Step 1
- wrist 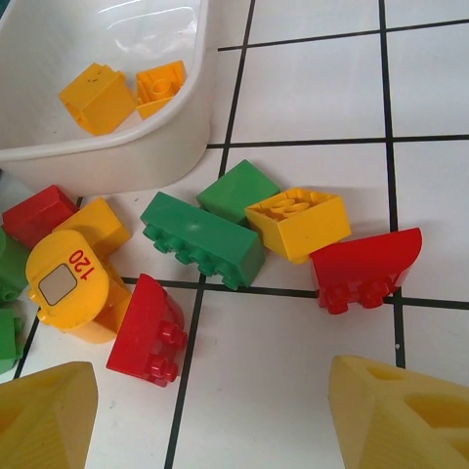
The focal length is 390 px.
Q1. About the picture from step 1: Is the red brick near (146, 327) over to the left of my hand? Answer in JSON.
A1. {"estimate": true}

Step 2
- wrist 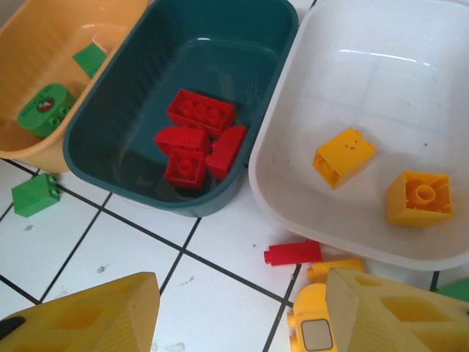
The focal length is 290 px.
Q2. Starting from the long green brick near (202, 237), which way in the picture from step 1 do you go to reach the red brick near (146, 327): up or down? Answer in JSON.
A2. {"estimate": "down"}

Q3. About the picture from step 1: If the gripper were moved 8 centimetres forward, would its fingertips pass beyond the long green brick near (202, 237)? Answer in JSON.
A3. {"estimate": false}

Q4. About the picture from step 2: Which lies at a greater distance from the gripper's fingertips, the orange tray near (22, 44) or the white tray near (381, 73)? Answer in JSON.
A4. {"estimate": "orange tray"}

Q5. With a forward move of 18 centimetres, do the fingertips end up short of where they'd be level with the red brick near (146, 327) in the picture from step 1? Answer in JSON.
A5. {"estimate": false}

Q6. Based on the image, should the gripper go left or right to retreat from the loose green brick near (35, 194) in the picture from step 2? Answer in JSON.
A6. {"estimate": "right"}

